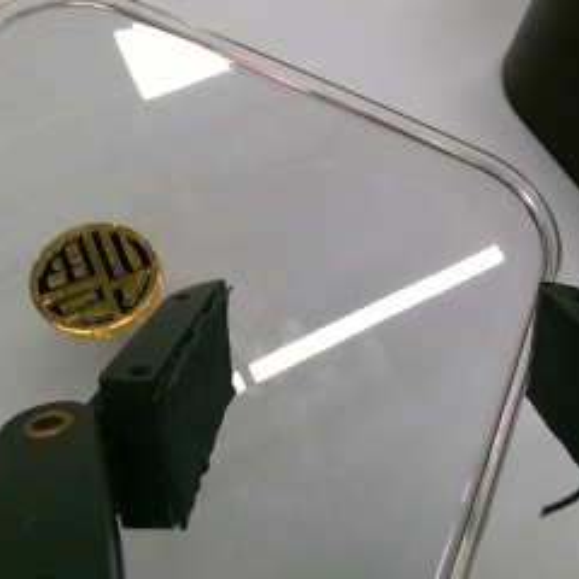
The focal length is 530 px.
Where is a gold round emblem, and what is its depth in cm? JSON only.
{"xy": [95, 278], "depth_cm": 13.8}
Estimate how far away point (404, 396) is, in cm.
17.0
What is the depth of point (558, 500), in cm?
16.1
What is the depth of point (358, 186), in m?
0.205
